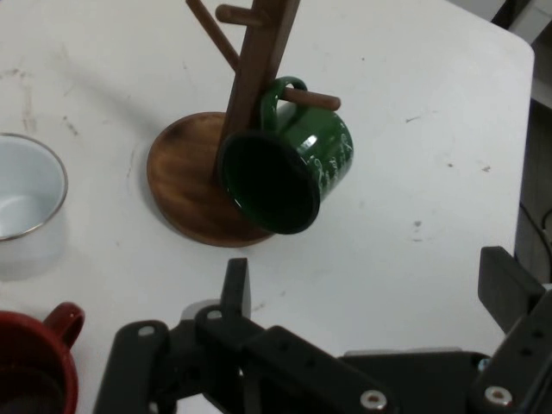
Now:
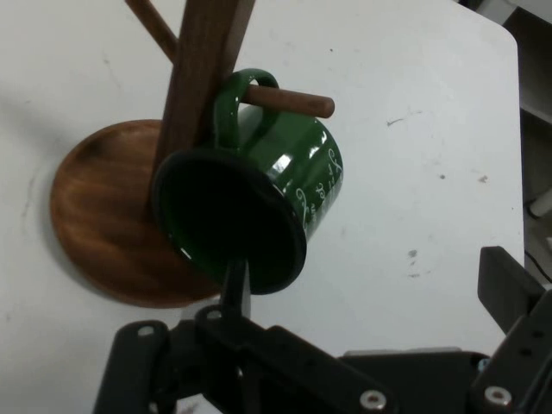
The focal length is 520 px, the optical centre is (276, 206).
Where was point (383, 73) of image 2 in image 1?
[407, 79]
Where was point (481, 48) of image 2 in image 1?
[500, 58]
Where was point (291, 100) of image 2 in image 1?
[311, 98]
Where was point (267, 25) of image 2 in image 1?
[312, 38]
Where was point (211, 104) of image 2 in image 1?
[261, 100]
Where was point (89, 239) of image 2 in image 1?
[172, 195]
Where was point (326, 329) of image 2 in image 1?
[341, 273]
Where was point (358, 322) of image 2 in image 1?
[367, 270]
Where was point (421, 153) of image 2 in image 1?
[433, 146]
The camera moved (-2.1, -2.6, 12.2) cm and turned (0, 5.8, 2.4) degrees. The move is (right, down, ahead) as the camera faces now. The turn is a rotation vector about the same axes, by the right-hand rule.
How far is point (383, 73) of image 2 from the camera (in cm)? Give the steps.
In image 1: (407, 79)
Lens distortion: small
Without the rotation = (407, 79) rotated by (0, -5.8, -2.4) degrees = (347, 77)
Parallax in x = 347 − 383 = -36 px
Pixels from centre = 347 − 276 = 71 px
Depth = (focal length × move right − pixels from centre × move ahead) / parallax = (520 × (-2.1) − 71 × 12.2) / (-36) = (-1092 − 866.2) / (-36) = -1958.2 / (-36) = 54.4 cm
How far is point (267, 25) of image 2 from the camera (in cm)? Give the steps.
In image 1: (312, 38)
Lens distortion: small
Without the rotation = (312, 38) rotated by (0, -5.8, -2.4) degrees = (252, 38)
Parallax in x = 252 − 267 = -15 px
Pixels from centre = 252 − 276 = -24 px
Depth = (focal length × move right − pixels from centre × move ahead) / parallax = (520 × (-2.1) − (-24) × 12.2) / (-15) = (-1092 − (-292.8)) / (-15) = -799.2 / (-15) = 53.3 cm
